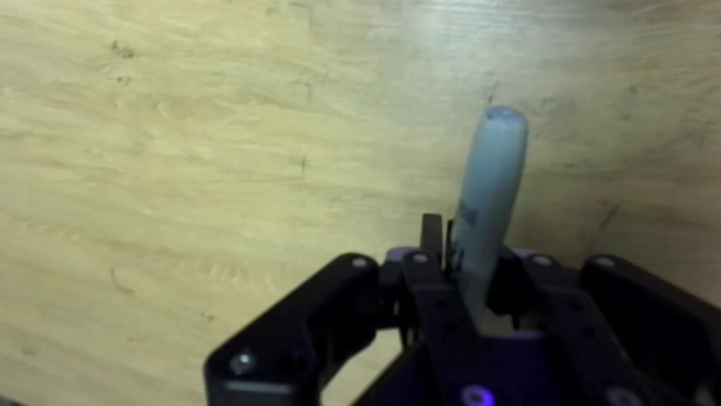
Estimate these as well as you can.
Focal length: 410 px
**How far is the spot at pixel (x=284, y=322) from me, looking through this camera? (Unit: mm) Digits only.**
97

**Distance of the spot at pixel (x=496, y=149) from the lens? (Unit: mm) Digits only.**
110

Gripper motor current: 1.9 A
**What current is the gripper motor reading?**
The gripper motor current reads 1.9 A.

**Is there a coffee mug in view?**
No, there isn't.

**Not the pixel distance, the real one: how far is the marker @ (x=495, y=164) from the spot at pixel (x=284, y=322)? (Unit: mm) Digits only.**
68

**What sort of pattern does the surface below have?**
It has a wood-grain pattern with a few small dark marks.

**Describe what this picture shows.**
A black robotic gripper is over a light wooden surface, with a pale, slim, rounded object between its fingers.

